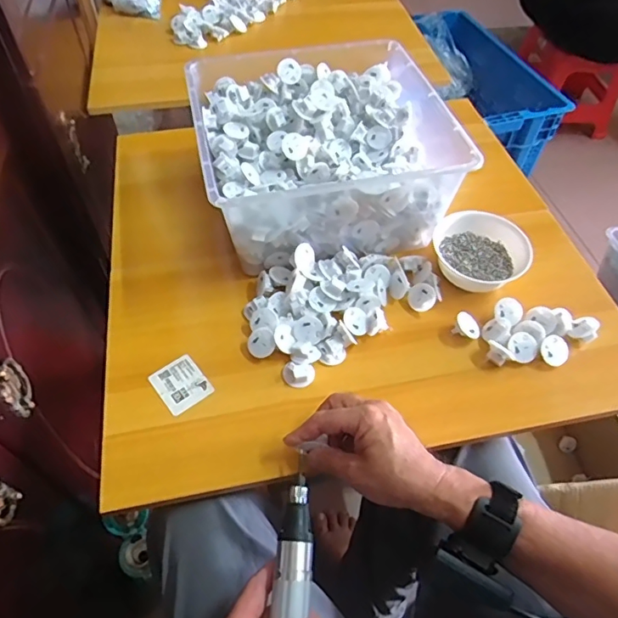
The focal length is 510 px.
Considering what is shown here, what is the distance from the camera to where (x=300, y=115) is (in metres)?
0.655

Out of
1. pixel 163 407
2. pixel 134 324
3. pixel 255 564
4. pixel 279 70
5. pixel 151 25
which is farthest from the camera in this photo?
pixel 151 25

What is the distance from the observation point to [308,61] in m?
0.706

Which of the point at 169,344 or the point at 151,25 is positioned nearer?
the point at 169,344

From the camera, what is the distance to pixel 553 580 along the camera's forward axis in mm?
381

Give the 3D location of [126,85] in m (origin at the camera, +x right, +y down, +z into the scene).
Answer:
(-0.287, -0.353, 0.800)

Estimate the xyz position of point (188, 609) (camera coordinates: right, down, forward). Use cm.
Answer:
(-10.7, 26.8, 45.2)

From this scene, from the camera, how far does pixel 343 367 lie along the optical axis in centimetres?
56.0

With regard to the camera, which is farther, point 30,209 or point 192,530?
point 30,209

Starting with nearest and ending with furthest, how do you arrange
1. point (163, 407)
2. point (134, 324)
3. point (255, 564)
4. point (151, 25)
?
point (255, 564) → point (163, 407) → point (134, 324) → point (151, 25)

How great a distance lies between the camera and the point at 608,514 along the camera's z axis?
0.758 meters

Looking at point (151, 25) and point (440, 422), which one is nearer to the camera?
point (440, 422)

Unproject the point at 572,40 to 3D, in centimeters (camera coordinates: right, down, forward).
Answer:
(78.6, -80.1, 151.3)

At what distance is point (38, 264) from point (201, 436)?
1.118 feet

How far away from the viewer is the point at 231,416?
52.2 centimetres

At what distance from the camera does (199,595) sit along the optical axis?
0.453 metres

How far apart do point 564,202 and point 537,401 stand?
3.683 feet

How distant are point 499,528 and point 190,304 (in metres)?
0.400

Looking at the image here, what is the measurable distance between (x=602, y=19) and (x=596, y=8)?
0.044 metres

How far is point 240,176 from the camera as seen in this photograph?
0.627m

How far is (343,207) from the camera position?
563mm

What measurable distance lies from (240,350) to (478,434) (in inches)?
10.60

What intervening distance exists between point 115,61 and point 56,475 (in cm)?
65.5
